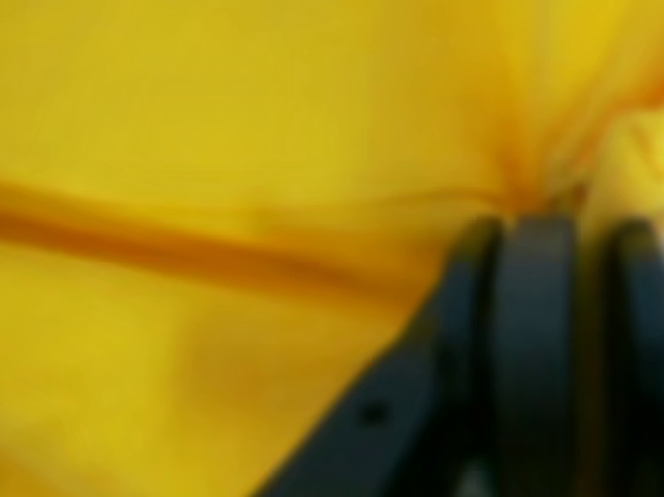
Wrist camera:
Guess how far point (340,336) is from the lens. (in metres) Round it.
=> 0.14 m.
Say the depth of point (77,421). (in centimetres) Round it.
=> 15 cm.
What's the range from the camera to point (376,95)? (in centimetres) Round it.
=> 14 cm.
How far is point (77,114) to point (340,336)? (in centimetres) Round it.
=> 6 cm.
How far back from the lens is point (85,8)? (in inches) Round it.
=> 6 in.
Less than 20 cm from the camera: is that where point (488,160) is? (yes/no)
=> Yes.
